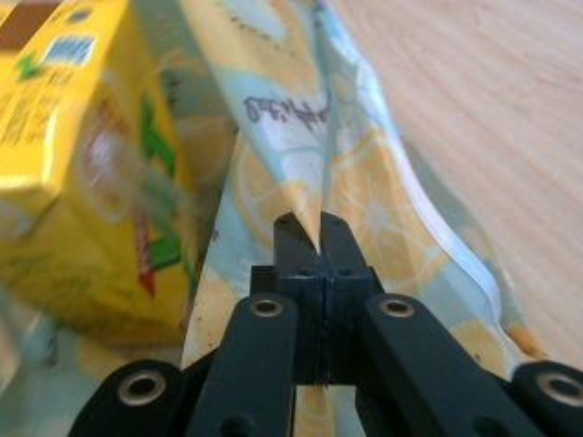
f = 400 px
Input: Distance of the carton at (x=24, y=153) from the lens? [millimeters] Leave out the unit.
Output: 74
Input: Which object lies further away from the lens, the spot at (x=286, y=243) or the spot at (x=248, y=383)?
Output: spot at (x=286, y=243)
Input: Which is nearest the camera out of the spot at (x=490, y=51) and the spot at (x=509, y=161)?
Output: spot at (x=509, y=161)
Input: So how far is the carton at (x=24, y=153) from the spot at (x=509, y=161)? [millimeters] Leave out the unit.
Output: 212
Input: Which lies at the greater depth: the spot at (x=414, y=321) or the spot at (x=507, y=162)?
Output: spot at (x=507, y=162)
